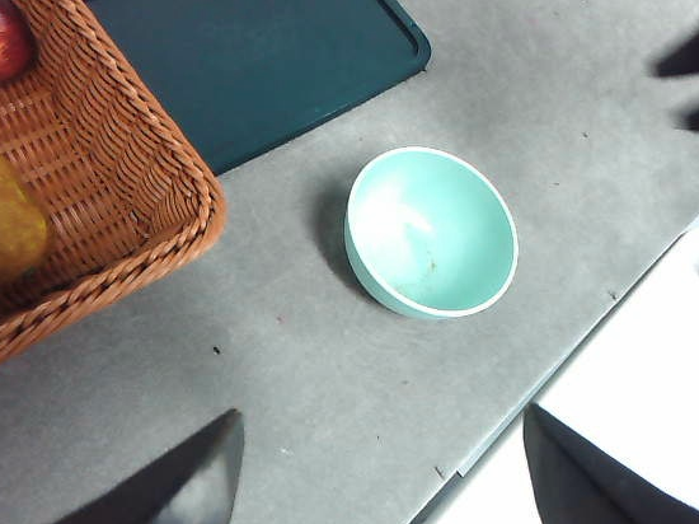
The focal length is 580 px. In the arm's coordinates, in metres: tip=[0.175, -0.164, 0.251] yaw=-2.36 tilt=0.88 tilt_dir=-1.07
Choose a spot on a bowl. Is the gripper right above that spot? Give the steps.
Bowl: pixel (431, 235)
Going straight down, the gripper lands at: (257, 521)
Gap right in the picture ≈ 0.108 m
Gap up in the picture ≈ 0.201 m
Picture right, in the arm's axes = (cos(yaw), sin(yaw)) = (cos(-2.36), sin(-2.36)) = (-0.710, -0.704)
Picture up, in the arm's axes = (-sin(yaw), cos(yaw)) = (0.704, -0.710)
Move = gap right * picture right + gap up * picture up = 0.108 * (-0.710, -0.704) + 0.201 * (0.704, -0.710) = (0.065, -0.219) m
New position = tip + move = (0.175, -0.164) + (0.065, -0.219) = (0.240, -0.383) m
Distance to move = sqrt(0.065^2 + (-0.219)^2) = 0.228 m
Lined up (within 0.02 m)? 0.228 >= 0.02, so no
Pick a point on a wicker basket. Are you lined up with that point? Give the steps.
Wicker basket: pixel (131, 200)
Going straight down, the gripper lands at: (257, 521)
Gap right in the picture ≈ -0.094 m
Gap up in the picture ≈ 0.171 m
Picture right, in the arm's axes = (cos(yaw), sin(yaw)) = (cos(-2.36), sin(-2.36)) = (-0.710, -0.704)
Picture up, in the arm's axes = (-sin(yaw), cos(yaw)) = (0.704, -0.710)
Move = gap right * picture right + gap up * picture up = -0.094 * (-0.710, -0.704) + 0.171 * (0.704, -0.710) = (0.187, -0.055) m
New position = tip + move = (0.175, -0.164) + (0.187, -0.055) = (0.362, -0.219) m
Distance to move = sqrt(0.187^2 + (-0.055)^2) = 0.195 m
Lined up (within 0.02 m)? 0.195 >= 0.02, so no
